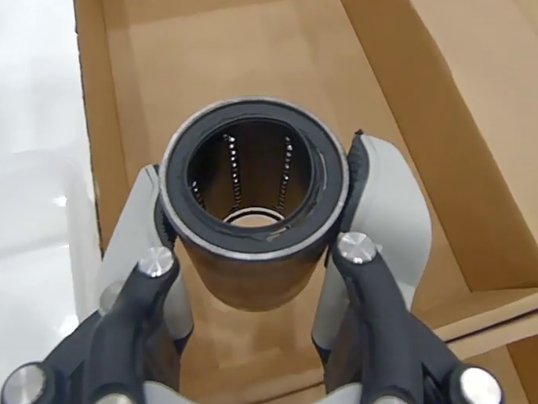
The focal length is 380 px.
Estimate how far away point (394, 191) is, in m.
0.10
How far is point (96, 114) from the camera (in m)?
0.22
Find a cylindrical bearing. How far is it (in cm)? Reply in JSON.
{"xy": [252, 252], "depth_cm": 9.6}
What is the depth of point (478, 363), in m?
0.23
